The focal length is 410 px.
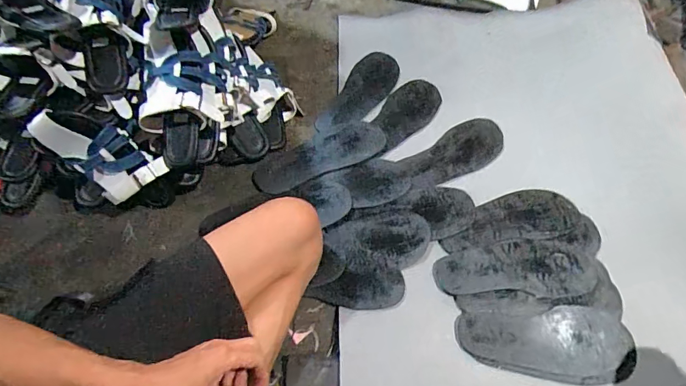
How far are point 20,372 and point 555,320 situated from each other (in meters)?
0.668

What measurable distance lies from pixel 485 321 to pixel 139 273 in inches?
23.82

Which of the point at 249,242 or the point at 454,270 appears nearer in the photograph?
the point at 249,242

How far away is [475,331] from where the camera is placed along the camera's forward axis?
60.5 cm

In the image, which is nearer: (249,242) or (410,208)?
(249,242)

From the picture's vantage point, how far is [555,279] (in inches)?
25.68

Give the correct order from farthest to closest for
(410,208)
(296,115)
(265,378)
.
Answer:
(296,115), (410,208), (265,378)

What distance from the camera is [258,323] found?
539 mm

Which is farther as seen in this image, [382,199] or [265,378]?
[382,199]

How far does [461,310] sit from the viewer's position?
0.627 metres

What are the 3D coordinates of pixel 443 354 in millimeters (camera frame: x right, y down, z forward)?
(145, 232, 582)

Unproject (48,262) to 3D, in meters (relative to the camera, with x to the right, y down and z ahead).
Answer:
(-0.512, 0.122, 0.705)

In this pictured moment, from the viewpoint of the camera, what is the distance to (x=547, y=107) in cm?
93.2

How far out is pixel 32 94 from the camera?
594 millimetres

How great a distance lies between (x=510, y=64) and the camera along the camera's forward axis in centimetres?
95.6

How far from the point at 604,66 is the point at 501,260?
53.4 cm

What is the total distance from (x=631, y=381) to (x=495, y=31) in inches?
29.77

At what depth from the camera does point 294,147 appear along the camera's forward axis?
0.789 m

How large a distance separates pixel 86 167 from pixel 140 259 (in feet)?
0.685

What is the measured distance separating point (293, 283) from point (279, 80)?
1.490ft

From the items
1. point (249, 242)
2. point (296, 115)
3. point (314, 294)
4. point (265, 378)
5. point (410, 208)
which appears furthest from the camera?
point (296, 115)

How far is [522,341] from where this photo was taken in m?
0.599

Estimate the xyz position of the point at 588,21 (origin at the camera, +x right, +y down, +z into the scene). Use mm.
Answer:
(532, -373, 880)
